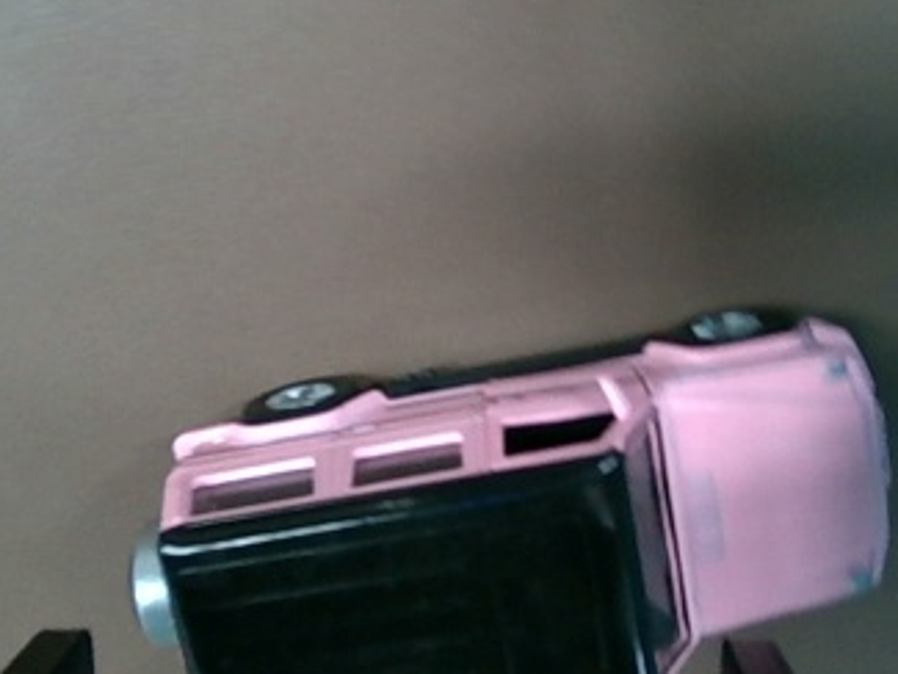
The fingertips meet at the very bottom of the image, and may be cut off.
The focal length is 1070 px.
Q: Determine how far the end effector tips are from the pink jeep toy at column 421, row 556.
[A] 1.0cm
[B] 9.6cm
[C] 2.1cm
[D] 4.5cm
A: C
